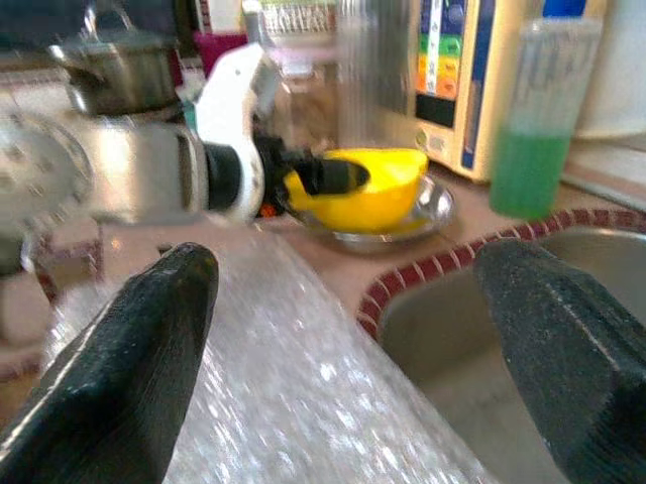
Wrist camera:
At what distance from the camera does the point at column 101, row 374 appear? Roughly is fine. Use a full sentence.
The point at column 101, row 374 is at a depth of 6 cm.
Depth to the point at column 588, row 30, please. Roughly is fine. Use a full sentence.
The depth of the point at column 588, row 30 is 31 cm.
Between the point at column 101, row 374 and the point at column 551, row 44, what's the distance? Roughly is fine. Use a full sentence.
A string stretched from the point at column 101, row 374 to the point at column 551, row 44 would measure 38 cm.
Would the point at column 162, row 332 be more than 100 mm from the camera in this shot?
no
